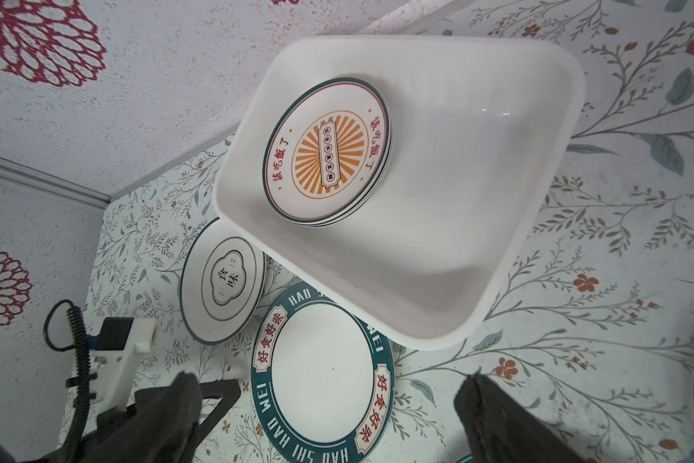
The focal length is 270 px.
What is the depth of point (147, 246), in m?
0.561
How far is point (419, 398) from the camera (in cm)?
25.9
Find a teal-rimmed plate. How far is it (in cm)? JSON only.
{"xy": [323, 378], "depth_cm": 30.8}
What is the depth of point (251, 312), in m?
0.366
